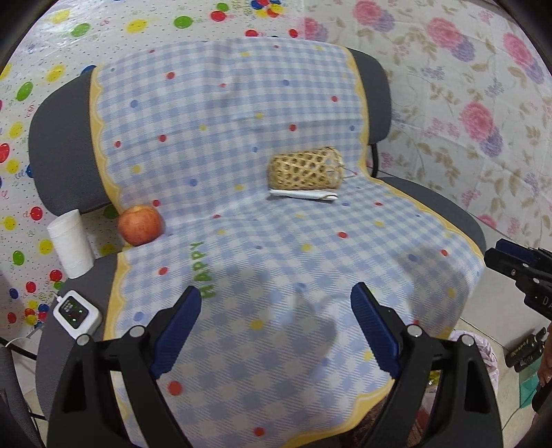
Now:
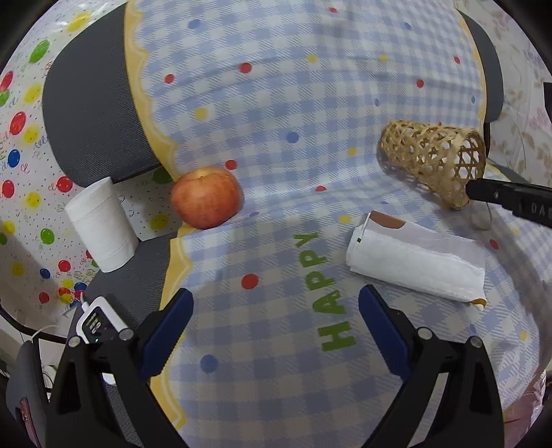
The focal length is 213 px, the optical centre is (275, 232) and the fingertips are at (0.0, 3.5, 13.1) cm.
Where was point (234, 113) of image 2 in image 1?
[156, 168]
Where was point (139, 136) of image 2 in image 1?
[98, 182]
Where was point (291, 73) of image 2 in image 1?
[190, 140]
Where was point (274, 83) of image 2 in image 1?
[180, 147]
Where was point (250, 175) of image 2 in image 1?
[169, 210]
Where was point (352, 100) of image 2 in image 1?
[233, 151]
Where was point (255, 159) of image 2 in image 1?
[171, 198]
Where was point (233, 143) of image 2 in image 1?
[157, 188]
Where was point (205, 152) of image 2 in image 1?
[139, 194]
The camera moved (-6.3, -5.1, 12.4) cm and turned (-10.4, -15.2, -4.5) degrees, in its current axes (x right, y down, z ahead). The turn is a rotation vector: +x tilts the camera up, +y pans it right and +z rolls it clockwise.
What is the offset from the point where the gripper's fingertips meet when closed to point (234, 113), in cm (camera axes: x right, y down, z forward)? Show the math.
Match in image 1: (156, 168)
Lens distortion: significant, but it mostly cancels in the depth
With the camera's turn undone = (156, 168) rotated by (10.4, 15.2, 4.5) degrees = (223, 125)
Parallax in y = 125 - 113 = 12 px
Pixels from centre = 125 - 232 = -107 px
Depth = (focal length * move down - pixels from centre * move ahead) / parallax = (213 * (-5.1) - (-107) * 12.4) / 12 = (-1086.3 - (-1326.8)) / 12 = 240.5 / 12 = 20.0 cm
Right of the camera ~ -4.4 cm
Down from the camera ~ -12.7 cm
From the fingertips = (right, down, depth) - fingertips = (-4.4, -12.7, 20.0) - (0.0, 3.5, 13.1) = (-4.4, -16.2, 6.9) cm
If I closed now, would that point be between the fingertips? no
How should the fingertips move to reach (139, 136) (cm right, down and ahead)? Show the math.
Match in image 1: (98, 182)
Lens distortion: too large to triangulate
Depth ~ 19.4 cm
Right of the camera ~ -16.0 cm
Down from the camera ~ -11.2 cm
From the fingertips = (right, down, depth) - fingertips = (-16.0, -11.2, 19.4) - (0.0, 3.5, 13.1) = (-16.0, -14.7, 6.3) cm
If I closed now, would that point be between the fingertips? no
